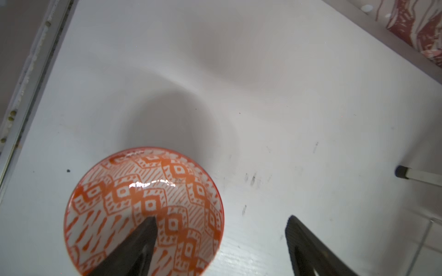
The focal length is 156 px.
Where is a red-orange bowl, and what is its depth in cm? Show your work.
Position in the image: (114, 198)
Edges: (65, 211), (224, 211)
Size in pixels = 224 - 65 = 159 px
Real size ~ 11.5 cm
Depth = focal length * real size / size in pixels = 156 * 11.5 / 159 = 11.3 cm
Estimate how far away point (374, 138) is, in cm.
20.8
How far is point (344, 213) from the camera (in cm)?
21.0
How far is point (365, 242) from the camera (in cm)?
21.8
